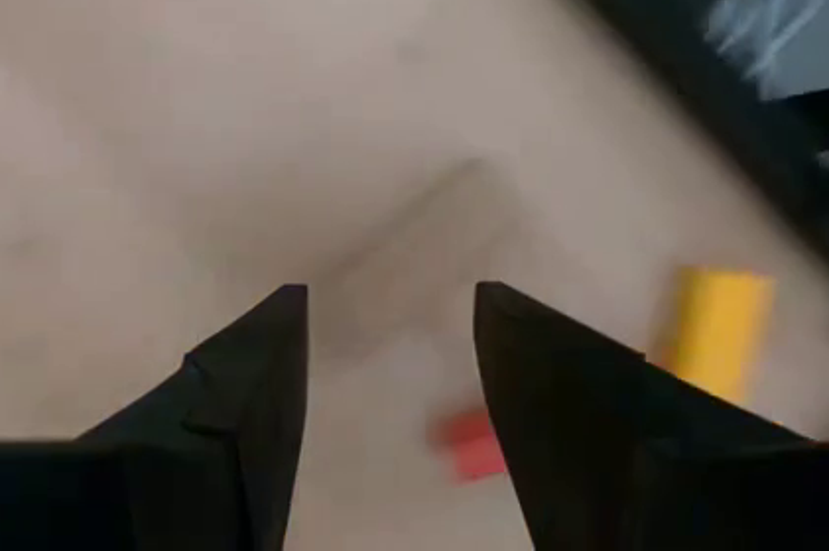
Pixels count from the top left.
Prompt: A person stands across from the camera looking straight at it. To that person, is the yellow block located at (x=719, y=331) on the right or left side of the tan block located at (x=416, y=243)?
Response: left

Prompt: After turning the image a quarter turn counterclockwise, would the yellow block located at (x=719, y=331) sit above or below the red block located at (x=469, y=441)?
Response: above

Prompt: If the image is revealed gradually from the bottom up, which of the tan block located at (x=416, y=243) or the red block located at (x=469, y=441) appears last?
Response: the tan block

